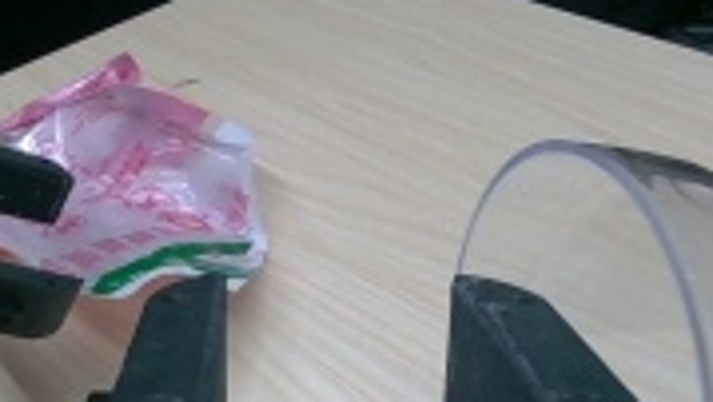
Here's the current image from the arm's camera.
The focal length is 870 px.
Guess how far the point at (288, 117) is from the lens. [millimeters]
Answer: approx. 499 mm
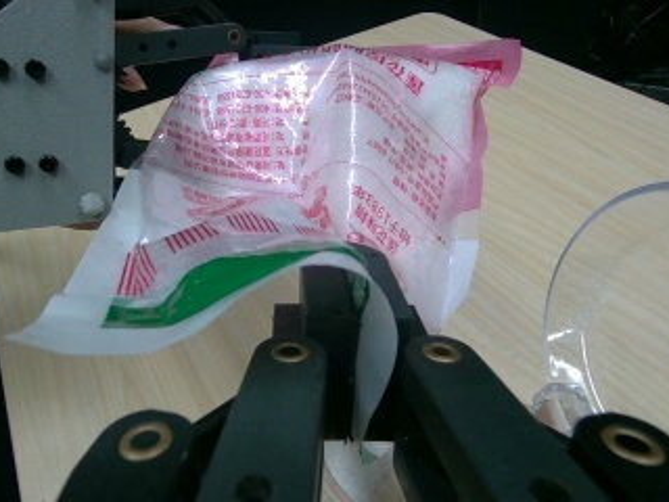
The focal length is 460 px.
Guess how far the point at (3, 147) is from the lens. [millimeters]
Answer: approx. 100 mm
